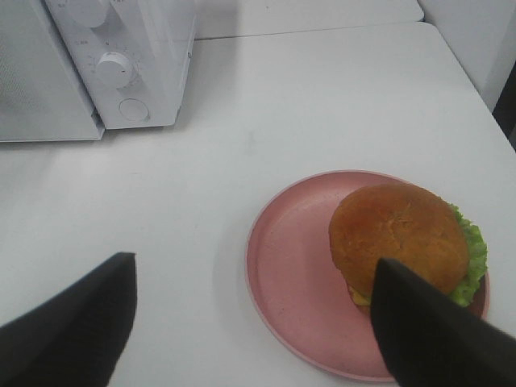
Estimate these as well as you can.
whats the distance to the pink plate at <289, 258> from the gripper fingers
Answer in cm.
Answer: 26.0 cm
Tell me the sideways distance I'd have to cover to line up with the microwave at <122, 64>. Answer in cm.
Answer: Left by 14.2 cm
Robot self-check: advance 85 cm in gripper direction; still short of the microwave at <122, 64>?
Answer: No
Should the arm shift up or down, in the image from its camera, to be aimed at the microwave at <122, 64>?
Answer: Up
